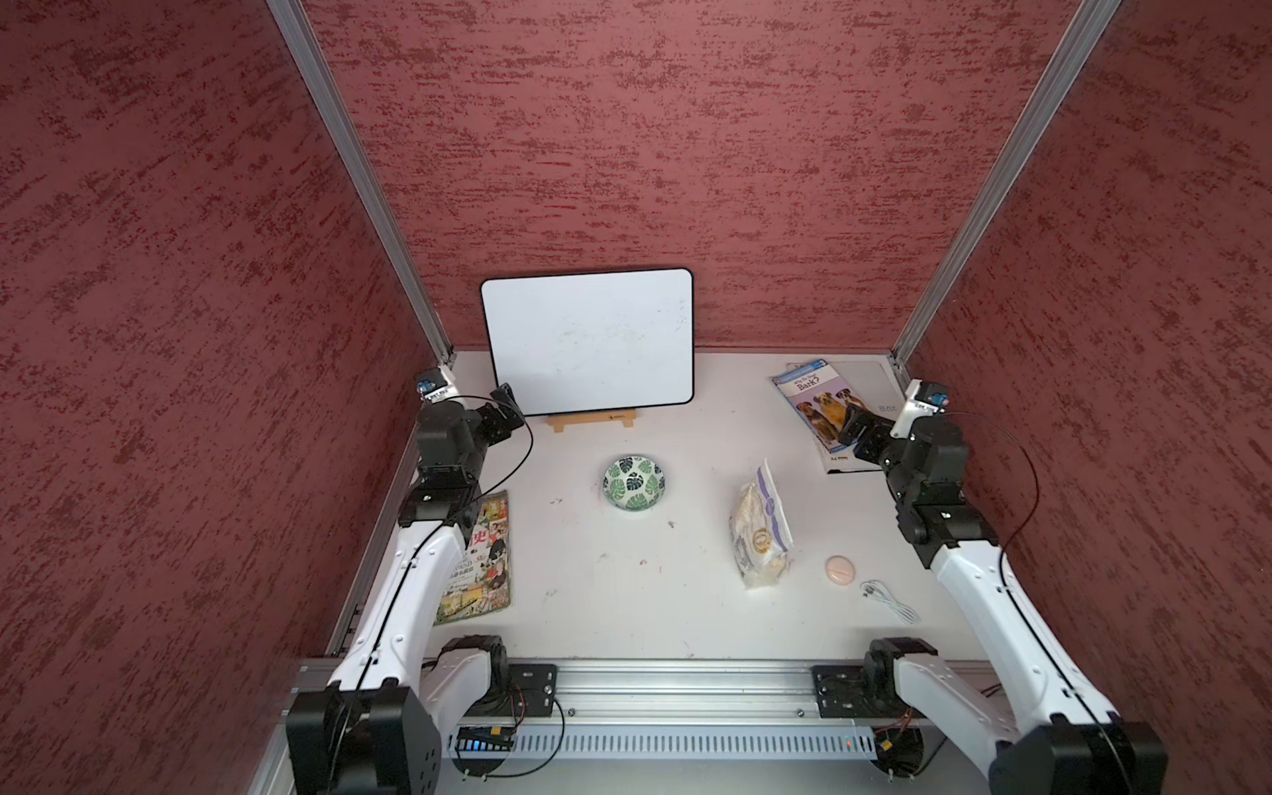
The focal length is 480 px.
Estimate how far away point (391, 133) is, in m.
0.864
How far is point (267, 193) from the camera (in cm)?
69.8
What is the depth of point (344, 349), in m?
0.874
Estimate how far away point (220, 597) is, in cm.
62.6
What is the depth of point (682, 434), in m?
1.062
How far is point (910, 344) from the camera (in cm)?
123.5
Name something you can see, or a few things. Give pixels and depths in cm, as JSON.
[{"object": "clear oats bag", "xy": [762, 540], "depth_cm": 76.7}, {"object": "green leaf pattern bowl", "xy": [631, 482], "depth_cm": 98.0}, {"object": "round pink lid", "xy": [840, 569], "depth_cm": 87.1}, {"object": "small wooden easel", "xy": [627, 417], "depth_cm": 105.8}]
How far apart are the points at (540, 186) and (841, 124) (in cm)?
56.0
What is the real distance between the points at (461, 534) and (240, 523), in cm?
35.1
